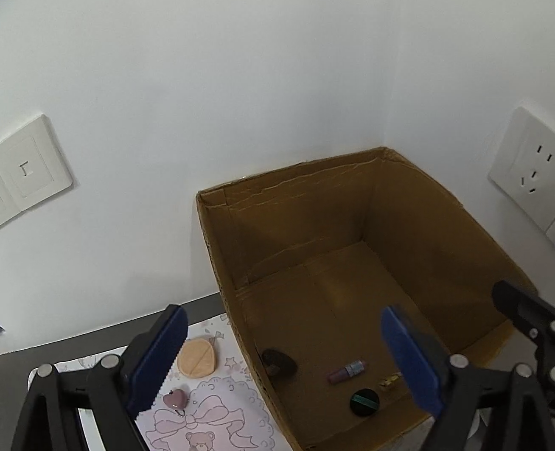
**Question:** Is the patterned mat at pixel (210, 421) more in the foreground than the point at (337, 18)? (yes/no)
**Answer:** No.

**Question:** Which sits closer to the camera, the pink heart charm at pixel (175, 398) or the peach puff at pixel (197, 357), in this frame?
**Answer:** The pink heart charm.

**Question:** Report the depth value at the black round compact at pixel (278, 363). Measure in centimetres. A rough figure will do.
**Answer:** 33 cm.

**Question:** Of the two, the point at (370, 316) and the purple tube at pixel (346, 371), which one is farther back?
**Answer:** The point at (370, 316).

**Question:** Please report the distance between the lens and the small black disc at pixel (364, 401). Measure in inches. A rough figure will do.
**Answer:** 11 in.

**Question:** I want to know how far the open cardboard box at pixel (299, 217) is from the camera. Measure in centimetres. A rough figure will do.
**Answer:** 38 cm.

